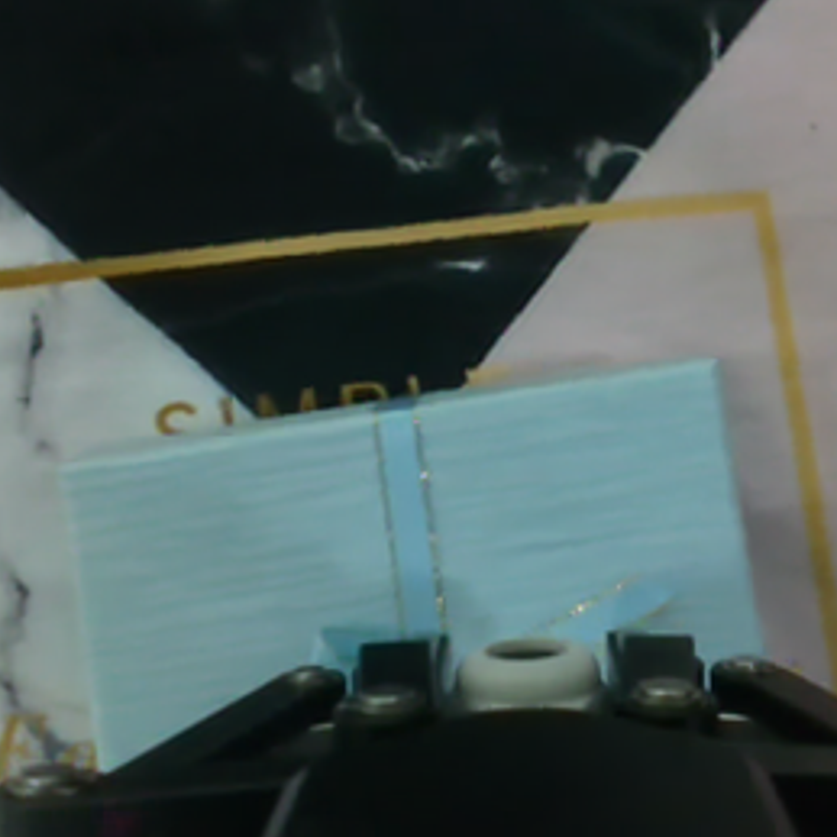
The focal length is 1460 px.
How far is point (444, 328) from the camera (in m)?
0.40
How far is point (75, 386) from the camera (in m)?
0.40
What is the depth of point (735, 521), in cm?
34.8
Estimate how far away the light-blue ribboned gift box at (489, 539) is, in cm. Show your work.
Physical span ≈ 15.4 cm
Opposite edges: (82, 613), (734, 496)
Span in the image = sqrt((734 - 82)^2 + (613 - 496)^2) = 662 px
Distance from the camera = focal length * physical span / span in the image = 1460 * 15.4 / 662 = 34.0 cm
